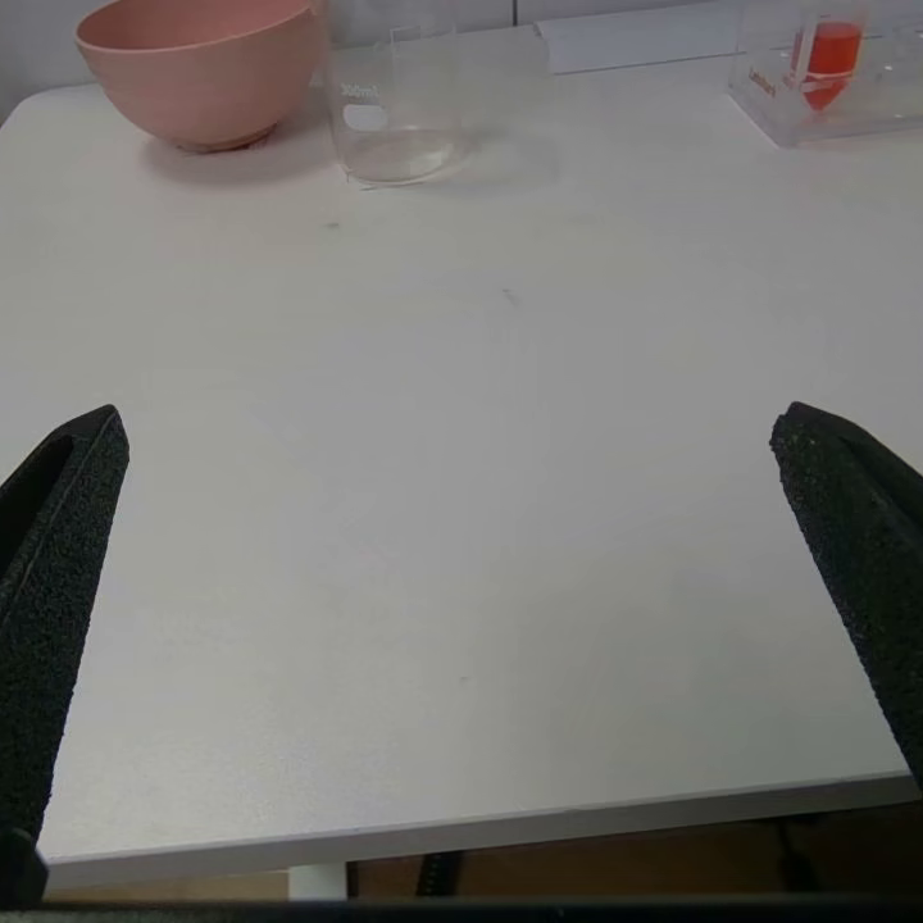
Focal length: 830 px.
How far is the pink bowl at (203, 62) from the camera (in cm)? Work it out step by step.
True span ≈ 12.3 cm
Edge pixels: (95, 75), (312, 75)
Span in the image = 312 - 95 = 217 px
Depth = focal length × true span / span in the image = 830 × 12.3 / 217 = 47.0 cm
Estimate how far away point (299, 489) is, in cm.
29.9
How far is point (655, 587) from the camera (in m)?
0.254
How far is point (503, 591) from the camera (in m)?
0.259
